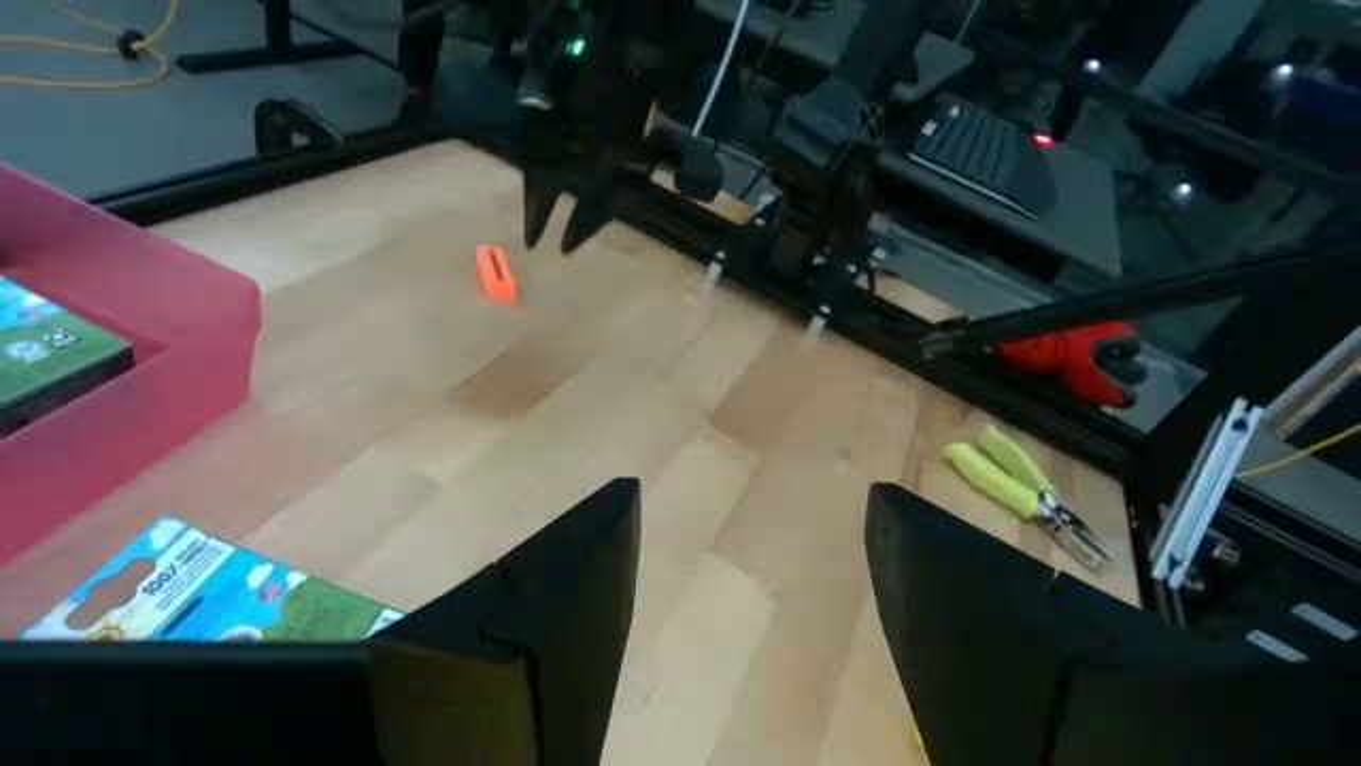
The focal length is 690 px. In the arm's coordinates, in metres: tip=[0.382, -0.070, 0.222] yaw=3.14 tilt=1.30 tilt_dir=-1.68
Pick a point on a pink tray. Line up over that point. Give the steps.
Pink tray: at (124, 277)
Spot straight below the gripper: below the image
Offset right in the image ≈ -0.267 m
Offset up in the image ≈ 0.260 m
Image right, in the arm's axes = (cos(yaw), sin(yaw)) = (cos(3.14), sin(3.14)) = (-1.000, 0.002)
Image up, in the arm's axes = (-sin(yaw), cos(yaw)) = (-0.002, -1.000)
Move = offset right * image right + offset up * image up = -0.267 * (-1.000, 0.002) + 0.260 * (-0.002, -1.000) = (0.266, -0.261) m
Goal = tip + move = (0.382, -0.070) + (0.266, -0.261) = (0.648, -0.331) m
Length of the move = sqrt(0.266^2 + (-0.261)^2) = 0.373 m
Lined up already (within 0.02 m)? 0.373 >= 0.02, so no
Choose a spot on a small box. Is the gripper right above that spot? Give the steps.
Small box: at (64, 354)
Spot straight below the gripper: below the image
Offset right in the image ≈ -0.256 m
Offset up in the image ≈ 0.198 m
Image right, in the arm's axes = (cos(yaw), sin(yaw)) = (cos(3.14), sin(3.14)) = (-1.000, 0.002)
Image up, in the arm's axes = (-sin(yaw), cos(yaw)) = (-0.002, -1.000)
Move = offset right * image right + offset up * image up = -0.256 * (-1.000, 0.002) + 0.198 * (-0.002, -1.000) = (0.256, -0.199) m
Goal = tip + move = (0.382, -0.070) + (0.256, -0.199) = (0.638, -0.269) m
Length of the move = sqrt(0.256^2 + (-0.199)^2) = 0.324 m
Lined up (within 0.02 m)? 0.324 >= 0.02, so no
